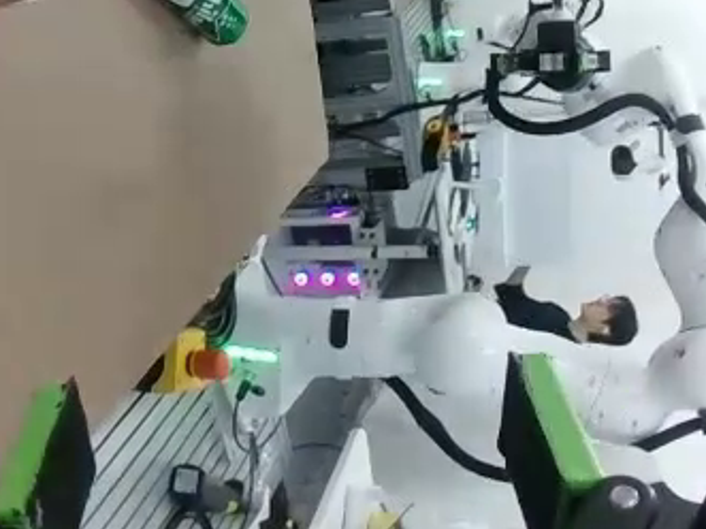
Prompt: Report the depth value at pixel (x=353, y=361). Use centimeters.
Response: 105.6cm.

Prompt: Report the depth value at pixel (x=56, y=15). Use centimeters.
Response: 51.6cm.

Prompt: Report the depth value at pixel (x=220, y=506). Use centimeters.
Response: 104.2cm.

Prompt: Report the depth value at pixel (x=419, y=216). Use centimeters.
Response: 303.8cm.

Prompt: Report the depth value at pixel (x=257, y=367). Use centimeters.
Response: 107.5cm.

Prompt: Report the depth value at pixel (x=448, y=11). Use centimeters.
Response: 325.9cm.

